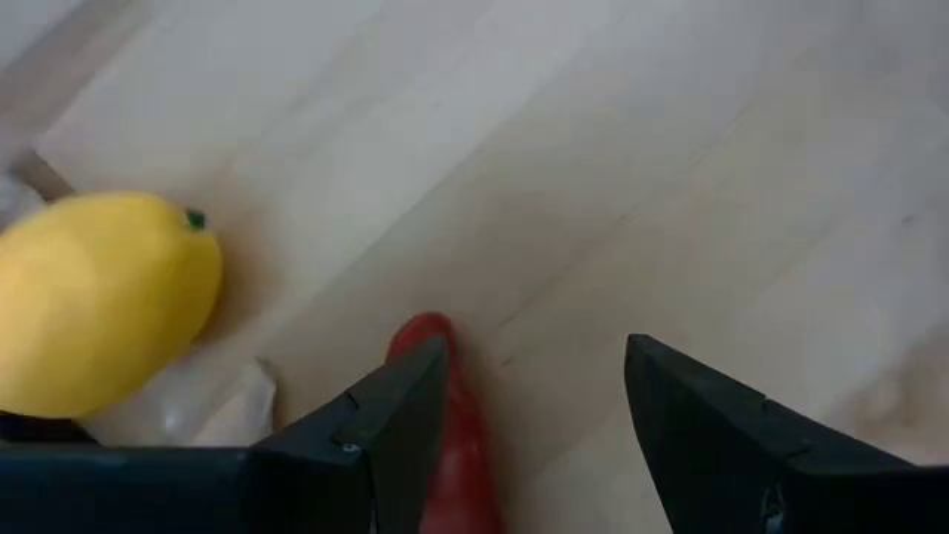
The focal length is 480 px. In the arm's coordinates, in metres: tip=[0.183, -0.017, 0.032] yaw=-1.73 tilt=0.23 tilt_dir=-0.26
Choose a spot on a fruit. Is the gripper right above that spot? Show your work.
Fruit: at (110, 260)
Going straight down, the gripper lands at: (507, 314)
Offset right in the image ≈ -0.102 m
Offset up in the image ≈ 0.021 m
Image right, in the arm's axes = (cos(yaw), sin(yaw)) = (cos(-1.73), sin(-1.73)) = (-0.159, -0.987)
Image up, in the arm's axes = (-sin(yaw), cos(yaw)) = (0.987, -0.159)
Move = offset right × image right + offset up × image up = -0.102 × (-0.159, -0.987) + 0.021 × (0.987, -0.159) = (0.037, 0.097) m
New position = tip + move = (0.183, -0.017) + (0.037, 0.097) = (0.220, 0.080) m
Distance to move = √(0.037² + 0.097²) = 0.104 m
Lined up (within 0.02 m)? 0.104 ≥ 0.02, so no
